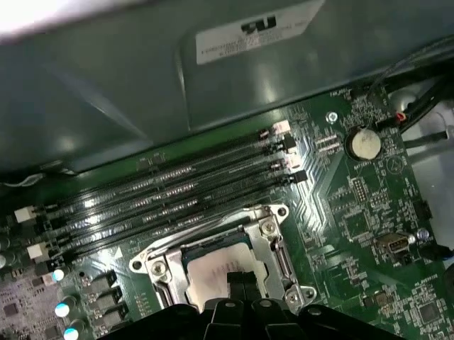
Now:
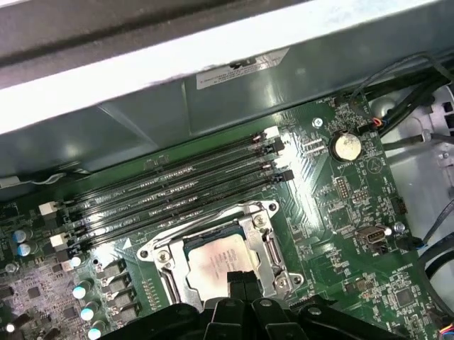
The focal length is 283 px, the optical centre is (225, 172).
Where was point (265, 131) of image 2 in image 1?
[274, 126]
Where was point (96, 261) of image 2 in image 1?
[82, 274]
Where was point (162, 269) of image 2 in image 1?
[158, 283]
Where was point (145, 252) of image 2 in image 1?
[138, 263]
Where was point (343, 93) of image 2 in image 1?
[361, 84]
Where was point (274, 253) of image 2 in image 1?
[284, 264]
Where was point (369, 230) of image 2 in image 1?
[390, 238]
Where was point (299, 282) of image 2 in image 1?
[312, 296]
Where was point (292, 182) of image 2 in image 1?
[304, 184]
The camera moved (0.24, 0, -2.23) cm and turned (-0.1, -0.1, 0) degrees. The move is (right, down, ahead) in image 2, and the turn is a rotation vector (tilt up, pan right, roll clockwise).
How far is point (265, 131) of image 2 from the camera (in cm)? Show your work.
In image 1: (274, 126)
Lens distortion: small
Corrected for the turn = (274, 126) rotated by (0.1, 0.1, 0) degrees = (275, 125)
Disparity in x = 275 - 265 = 10 px
Pixels from centre = 275 - 225 = 50 px
Depth = (focal length × move right - pixels from centre × move ahead) / disparity = (283 × 0.24 - 50 × (-2.23)) / 10 = (67.92 - (-111.5)) / 10 = 179.42 / 10 = 17.9 cm
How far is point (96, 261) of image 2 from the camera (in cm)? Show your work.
In image 1: (82, 274)
Lens distortion: small
Corrected for the turn = (82, 274) rotated by (0.1, 0.1, 0) degrees = (83, 273)
Disparity in x = 83 - 96 = -13 px
Pixels from centre = 83 - 225 = -142 px
Depth = (focal length × move right - pixels from centre × move ahead) / disparity = (283 × 0.24 - (-142) × (-2.23)) / (-13) = (67.92 - 316.66) / (-13) = -248.74 / (-13) = 19.1 cm
